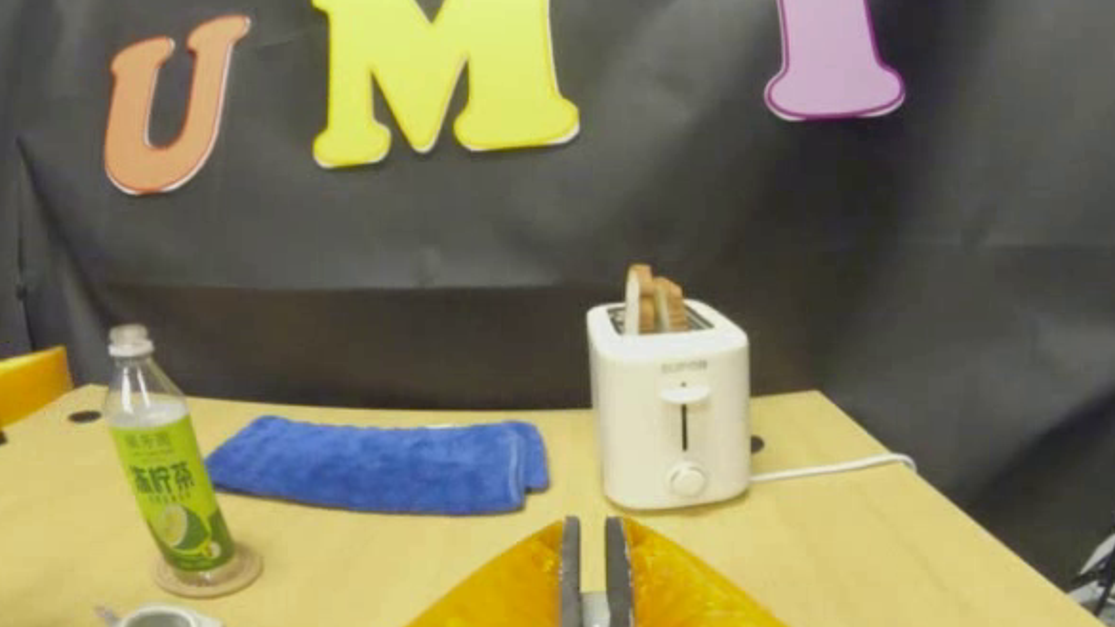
Is the white toaster nearer to the camera than the blue towel, or the other way round?
The white toaster is in front.

From this photo, how wide is the white toaster (meters)?
That'd be about 0.11 meters.

what depth is the bottle at
Report lengths in meters.
0.33 meters or so.

